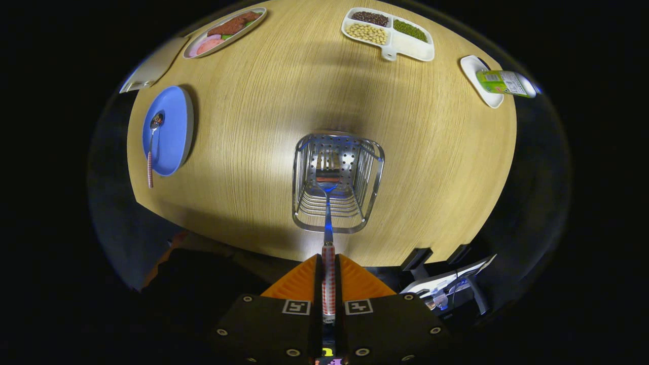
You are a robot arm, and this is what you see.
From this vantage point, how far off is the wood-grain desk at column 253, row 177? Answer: 0.240 m
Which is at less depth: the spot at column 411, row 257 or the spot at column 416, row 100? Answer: the spot at column 416, row 100
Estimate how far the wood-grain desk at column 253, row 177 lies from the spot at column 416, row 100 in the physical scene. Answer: 0.277 m
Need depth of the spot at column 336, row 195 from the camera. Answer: 0.239 m
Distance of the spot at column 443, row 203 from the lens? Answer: 0.253 m
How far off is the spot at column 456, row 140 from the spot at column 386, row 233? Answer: 0.227 m
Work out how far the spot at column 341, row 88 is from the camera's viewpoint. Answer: 0.179 m
